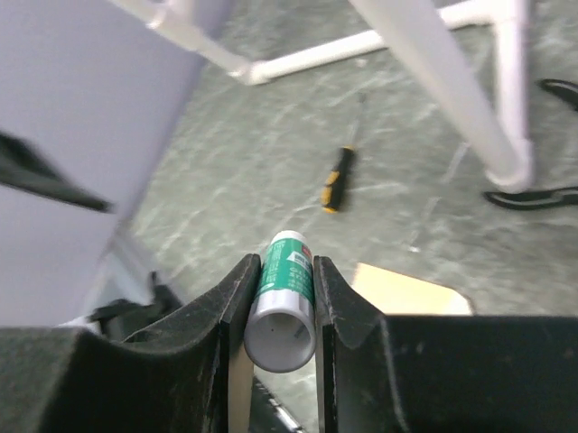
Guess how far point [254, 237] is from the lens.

576mm from the camera.

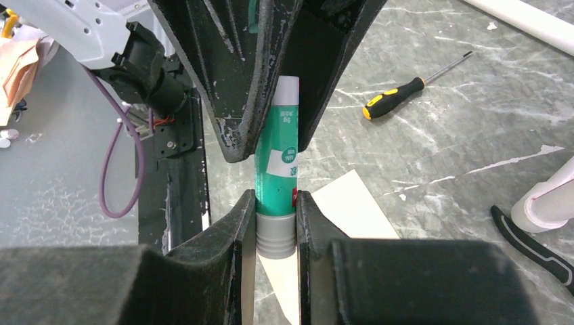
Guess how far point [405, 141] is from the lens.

370mm from the camera.

